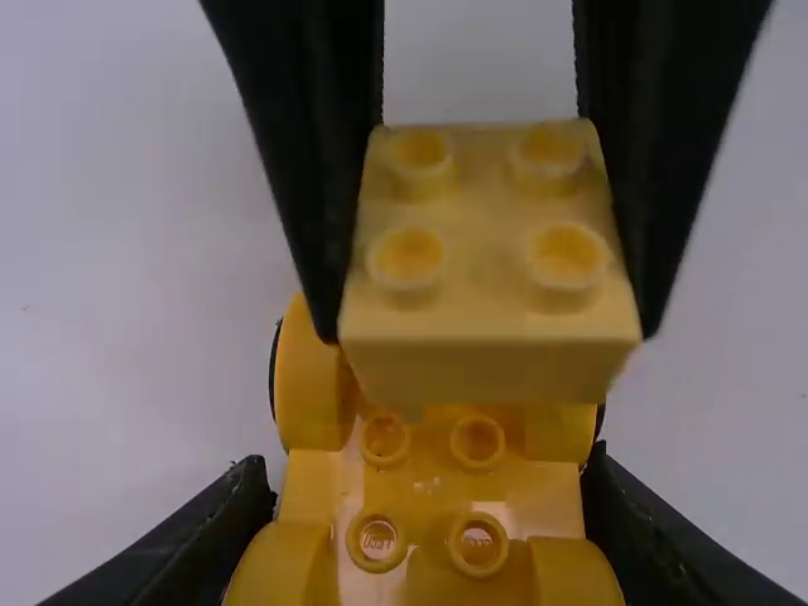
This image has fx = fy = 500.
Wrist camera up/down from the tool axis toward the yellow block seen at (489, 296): up
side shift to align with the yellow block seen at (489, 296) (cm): 0.8 to the right
